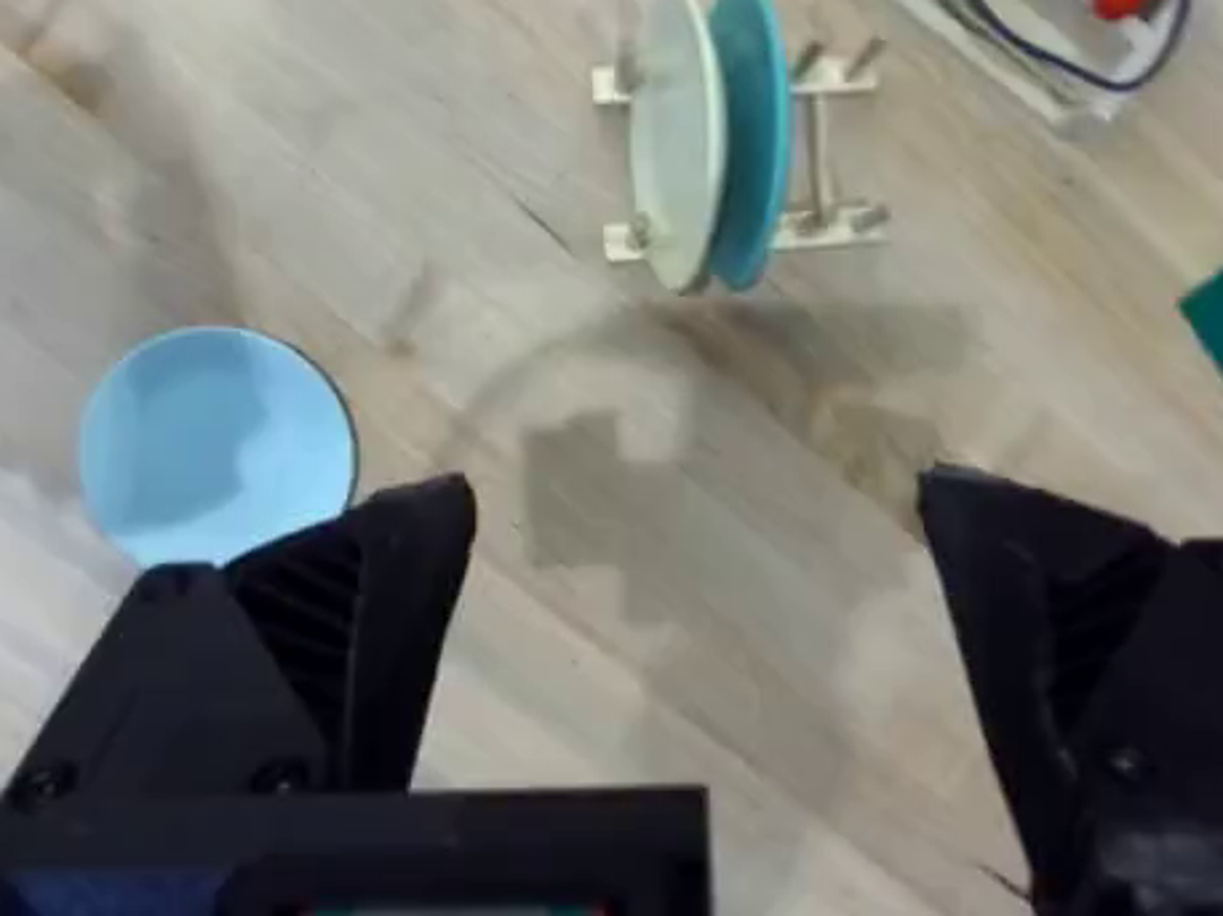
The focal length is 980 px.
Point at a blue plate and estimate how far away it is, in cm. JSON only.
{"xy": [217, 452], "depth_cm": 43.0}
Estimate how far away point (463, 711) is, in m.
0.458
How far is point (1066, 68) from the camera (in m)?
0.409
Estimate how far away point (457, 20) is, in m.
0.427
